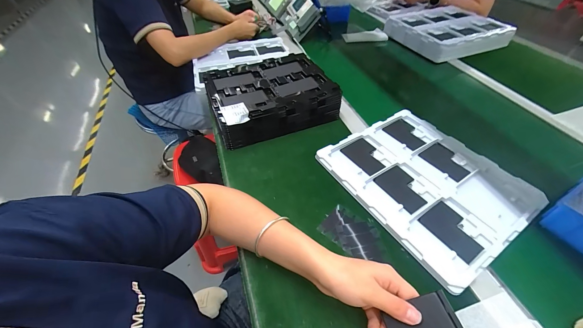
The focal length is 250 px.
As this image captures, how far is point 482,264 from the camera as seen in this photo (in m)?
0.361

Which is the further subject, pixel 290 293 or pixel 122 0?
pixel 122 0

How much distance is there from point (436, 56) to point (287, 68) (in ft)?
1.655

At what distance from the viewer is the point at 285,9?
1.085 meters

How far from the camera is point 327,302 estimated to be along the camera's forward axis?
0.336 m

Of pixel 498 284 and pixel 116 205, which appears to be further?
pixel 498 284

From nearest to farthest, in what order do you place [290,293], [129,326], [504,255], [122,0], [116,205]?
[129,326] < [116,205] < [290,293] < [504,255] < [122,0]

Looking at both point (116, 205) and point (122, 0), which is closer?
point (116, 205)

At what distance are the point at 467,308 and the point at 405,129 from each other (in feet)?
1.225

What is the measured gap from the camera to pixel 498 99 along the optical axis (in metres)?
0.601

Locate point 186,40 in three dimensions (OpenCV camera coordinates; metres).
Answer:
(-0.347, -0.409, 0.817)

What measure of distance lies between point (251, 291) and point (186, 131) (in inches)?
35.97

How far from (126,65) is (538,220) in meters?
1.270

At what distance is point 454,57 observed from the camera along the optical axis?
0.818 meters

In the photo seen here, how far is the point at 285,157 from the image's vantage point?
0.521 m

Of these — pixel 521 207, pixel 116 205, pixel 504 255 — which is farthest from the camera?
pixel 521 207

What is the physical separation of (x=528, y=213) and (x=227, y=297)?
58.6cm

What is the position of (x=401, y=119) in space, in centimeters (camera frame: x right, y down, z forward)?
(26.9, -10.7, 60.1)

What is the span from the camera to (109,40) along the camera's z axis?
0.885m

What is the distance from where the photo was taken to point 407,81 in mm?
1195

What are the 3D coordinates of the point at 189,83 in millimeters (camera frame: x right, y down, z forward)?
(-389, -309, 945)

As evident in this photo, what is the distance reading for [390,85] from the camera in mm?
1233

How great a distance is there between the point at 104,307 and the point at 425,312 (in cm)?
28.5
